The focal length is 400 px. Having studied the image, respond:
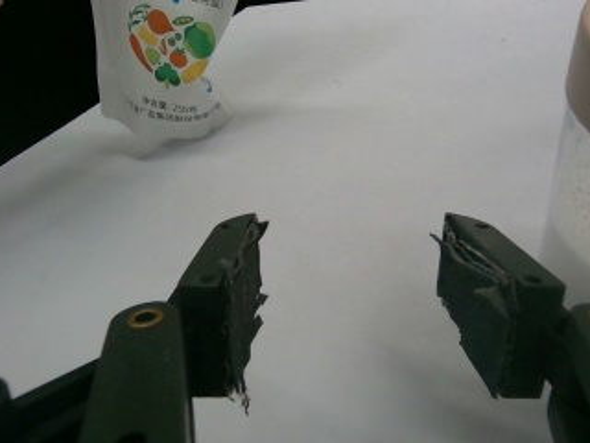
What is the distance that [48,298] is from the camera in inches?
8.30

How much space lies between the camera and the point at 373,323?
14.5 centimetres

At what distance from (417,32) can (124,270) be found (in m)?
0.28

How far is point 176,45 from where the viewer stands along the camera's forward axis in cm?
24.2

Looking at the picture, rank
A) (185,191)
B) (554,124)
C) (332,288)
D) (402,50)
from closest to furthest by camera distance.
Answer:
1. (332,288)
2. (554,124)
3. (185,191)
4. (402,50)

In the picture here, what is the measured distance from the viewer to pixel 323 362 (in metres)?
0.14

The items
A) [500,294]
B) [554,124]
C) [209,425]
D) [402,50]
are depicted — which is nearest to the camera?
[500,294]

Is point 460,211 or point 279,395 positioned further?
point 460,211

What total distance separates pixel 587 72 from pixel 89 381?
0.10 metres

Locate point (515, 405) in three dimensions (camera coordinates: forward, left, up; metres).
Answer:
(0.113, -0.064, -0.054)

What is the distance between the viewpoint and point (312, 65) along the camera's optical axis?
328 millimetres

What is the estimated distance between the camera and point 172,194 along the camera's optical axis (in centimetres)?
24.7

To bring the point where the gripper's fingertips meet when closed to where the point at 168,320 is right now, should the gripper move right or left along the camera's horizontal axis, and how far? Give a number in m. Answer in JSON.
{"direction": "left", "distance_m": 0.036}

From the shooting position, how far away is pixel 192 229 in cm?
21.7

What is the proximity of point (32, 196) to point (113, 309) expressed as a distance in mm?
165

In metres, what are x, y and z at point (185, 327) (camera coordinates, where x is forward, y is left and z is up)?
(0.074, 0.020, -0.019)

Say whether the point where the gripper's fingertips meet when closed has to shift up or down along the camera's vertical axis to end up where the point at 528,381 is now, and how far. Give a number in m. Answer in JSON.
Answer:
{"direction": "down", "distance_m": 0.023}

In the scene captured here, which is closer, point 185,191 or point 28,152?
point 185,191

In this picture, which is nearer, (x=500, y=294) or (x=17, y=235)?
(x=500, y=294)

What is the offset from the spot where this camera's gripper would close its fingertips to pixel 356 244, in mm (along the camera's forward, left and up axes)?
(64, -12, -4)

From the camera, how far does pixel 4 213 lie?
0.967ft

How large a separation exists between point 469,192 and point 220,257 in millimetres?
136

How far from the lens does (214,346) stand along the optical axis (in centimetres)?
7.5

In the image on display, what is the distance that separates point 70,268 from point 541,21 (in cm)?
34.5

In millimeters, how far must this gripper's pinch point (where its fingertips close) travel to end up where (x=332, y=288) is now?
55

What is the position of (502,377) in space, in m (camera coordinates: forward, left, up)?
(0.071, -0.038, -0.029)

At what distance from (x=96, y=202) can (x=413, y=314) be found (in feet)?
0.71
